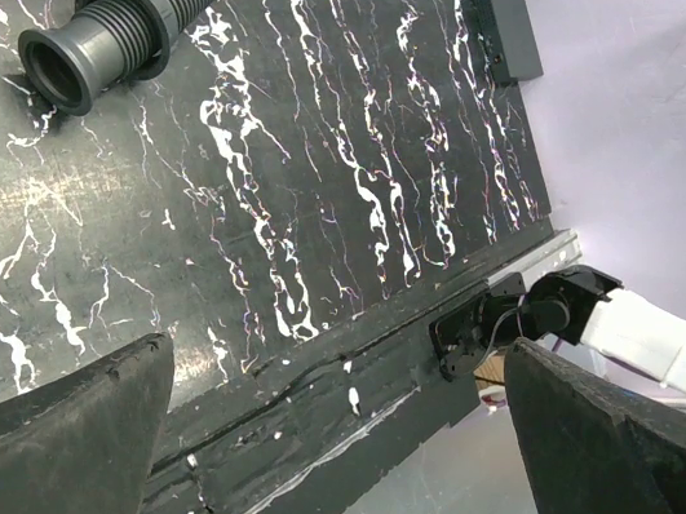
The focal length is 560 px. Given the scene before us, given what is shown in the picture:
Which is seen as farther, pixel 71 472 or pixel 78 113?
pixel 78 113

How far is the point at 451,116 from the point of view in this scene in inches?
27.02

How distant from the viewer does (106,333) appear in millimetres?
374

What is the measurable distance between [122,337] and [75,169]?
0.384 ft

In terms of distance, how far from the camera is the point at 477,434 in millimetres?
635

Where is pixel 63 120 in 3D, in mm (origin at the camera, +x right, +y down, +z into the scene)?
(-186, -91, 375)

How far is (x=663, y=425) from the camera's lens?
8.3cm

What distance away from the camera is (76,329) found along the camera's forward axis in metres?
0.361

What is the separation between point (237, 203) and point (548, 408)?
375 mm

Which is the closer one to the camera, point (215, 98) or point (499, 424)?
point (215, 98)

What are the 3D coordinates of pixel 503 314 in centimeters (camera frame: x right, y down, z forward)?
(17.9, 6.4, 62.1)

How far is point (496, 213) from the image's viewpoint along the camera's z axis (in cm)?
73.0

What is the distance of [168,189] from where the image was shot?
0.419 m

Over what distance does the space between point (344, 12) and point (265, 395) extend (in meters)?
0.391

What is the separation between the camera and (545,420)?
117 mm

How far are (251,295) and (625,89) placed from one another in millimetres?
604

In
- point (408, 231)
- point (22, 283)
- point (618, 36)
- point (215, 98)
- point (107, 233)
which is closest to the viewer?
point (22, 283)

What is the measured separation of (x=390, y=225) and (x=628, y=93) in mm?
422

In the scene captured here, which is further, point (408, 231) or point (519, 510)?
point (519, 510)

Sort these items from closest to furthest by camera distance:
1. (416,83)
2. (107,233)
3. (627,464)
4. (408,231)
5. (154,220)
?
(627,464) < (107,233) < (154,220) < (408,231) < (416,83)

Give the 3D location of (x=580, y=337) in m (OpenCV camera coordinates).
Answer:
(0.240, 0.082, 0.557)

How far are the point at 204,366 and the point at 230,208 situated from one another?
0.127 meters

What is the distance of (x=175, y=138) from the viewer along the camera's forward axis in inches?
16.89
